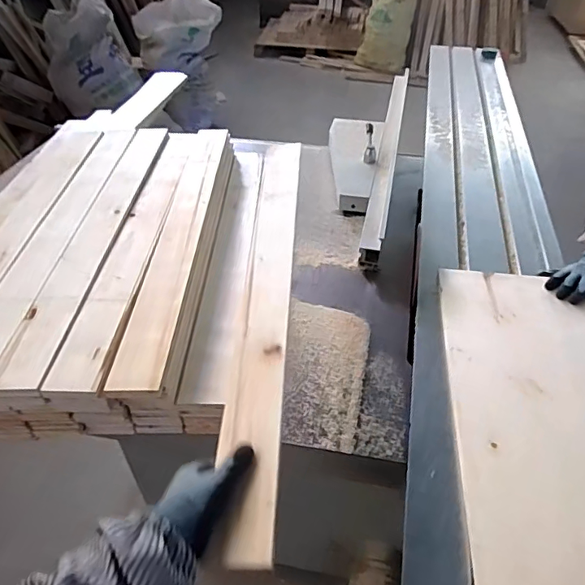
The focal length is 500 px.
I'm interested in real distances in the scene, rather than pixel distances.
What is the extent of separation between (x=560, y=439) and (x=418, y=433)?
0.657 feet

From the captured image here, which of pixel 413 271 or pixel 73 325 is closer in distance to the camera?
pixel 73 325

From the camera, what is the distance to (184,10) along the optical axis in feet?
7.669

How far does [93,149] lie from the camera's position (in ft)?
3.401

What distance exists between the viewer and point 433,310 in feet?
3.000

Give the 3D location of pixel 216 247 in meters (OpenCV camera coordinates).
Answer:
(-0.141, -0.083, 0.938)

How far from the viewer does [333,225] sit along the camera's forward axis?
1126 millimetres

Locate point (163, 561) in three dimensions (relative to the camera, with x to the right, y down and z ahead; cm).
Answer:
(-11.0, 23.0, 41.9)

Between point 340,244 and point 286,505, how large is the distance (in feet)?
2.197

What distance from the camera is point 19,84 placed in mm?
1909

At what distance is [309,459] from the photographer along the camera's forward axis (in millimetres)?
1268

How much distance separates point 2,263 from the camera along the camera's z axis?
2.523 feet

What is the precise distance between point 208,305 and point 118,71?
1673 mm

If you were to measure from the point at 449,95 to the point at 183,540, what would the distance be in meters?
1.641

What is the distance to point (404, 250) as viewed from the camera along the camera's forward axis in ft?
3.472

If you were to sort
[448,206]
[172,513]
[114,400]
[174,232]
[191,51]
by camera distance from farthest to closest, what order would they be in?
[191,51], [448,206], [174,232], [114,400], [172,513]

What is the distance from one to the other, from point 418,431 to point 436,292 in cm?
32.3

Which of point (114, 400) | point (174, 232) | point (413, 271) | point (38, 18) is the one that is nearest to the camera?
point (114, 400)

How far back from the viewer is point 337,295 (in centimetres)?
95.0

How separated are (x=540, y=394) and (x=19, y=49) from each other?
2057 mm

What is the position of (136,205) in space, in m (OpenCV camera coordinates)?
(-0.281, -0.155, 0.914)

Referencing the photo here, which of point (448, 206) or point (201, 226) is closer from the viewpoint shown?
point (201, 226)
